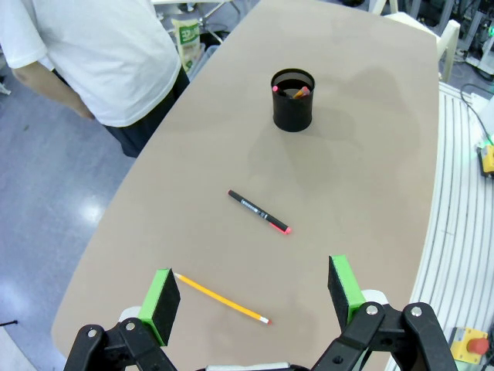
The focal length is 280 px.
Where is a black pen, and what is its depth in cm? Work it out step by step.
Position in the image: (259, 211)
Endpoints: (229, 192), (289, 232)
Size in the image = √((289 - 229)² + (232 - 192)²) = 72 px
Actual size ≈ 13.3 cm
Depth = focal length × actual size / size in the image = 280 × 13.3 / 72 = 51.7 cm
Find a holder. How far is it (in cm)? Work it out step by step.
Position in the image: (293, 101)
Endpoints: (272, 100), (312, 100)
Size in the image = 312 - 272 = 40 px
Actual size ≈ 7.4 cm
Depth = focal length × actual size / size in the image = 280 × 7.4 / 40 = 51.8 cm
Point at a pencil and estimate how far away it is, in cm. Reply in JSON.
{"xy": [221, 298], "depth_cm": 43.6}
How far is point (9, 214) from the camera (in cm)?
176.0
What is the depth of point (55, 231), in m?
1.632
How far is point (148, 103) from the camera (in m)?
0.750
